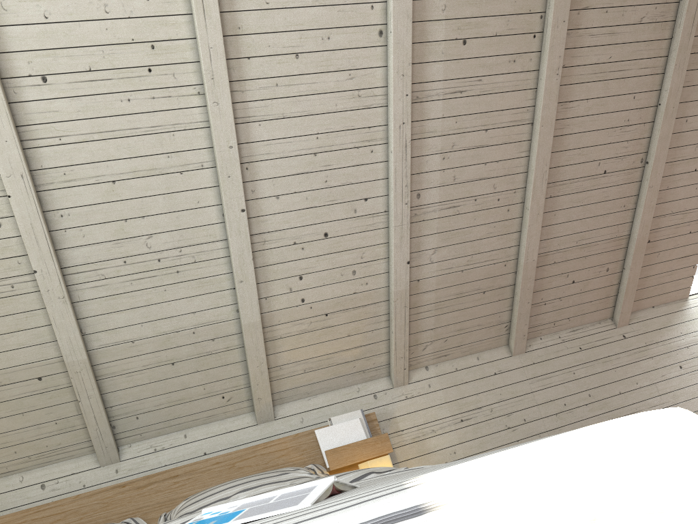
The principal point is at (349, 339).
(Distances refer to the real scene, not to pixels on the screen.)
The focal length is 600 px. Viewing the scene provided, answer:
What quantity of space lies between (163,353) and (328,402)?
71cm

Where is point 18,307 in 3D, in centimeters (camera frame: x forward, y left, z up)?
(190, 104, 10)

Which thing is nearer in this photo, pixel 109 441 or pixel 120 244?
pixel 120 244

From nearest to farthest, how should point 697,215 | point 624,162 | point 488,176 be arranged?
1. point 488,176
2. point 624,162
3. point 697,215

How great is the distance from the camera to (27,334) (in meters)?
1.95

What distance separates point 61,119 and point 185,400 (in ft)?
3.46

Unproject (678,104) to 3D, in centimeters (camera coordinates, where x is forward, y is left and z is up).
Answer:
(242, -133, 95)

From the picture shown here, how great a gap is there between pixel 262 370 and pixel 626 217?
1.74 m

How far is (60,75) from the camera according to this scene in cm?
165

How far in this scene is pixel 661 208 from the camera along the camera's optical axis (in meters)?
2.72

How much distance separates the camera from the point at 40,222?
1766mm

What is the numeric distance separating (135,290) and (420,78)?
1196mm

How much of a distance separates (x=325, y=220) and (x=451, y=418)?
104 centimetres

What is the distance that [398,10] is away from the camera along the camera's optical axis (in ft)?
6.08

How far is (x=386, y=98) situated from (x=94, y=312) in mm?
1211

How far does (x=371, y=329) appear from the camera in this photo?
244cm

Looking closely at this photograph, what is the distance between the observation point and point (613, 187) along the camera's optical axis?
2558 millimetres

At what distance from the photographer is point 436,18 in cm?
195

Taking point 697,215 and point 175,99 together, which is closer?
point 175,99

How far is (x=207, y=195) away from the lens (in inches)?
76.7

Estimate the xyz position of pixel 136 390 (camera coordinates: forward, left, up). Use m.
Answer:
(2.19, 0.77, -0.18)

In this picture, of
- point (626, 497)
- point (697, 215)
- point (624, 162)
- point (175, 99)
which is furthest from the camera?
point (697, 215)

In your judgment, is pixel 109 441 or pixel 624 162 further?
pixel 624 162
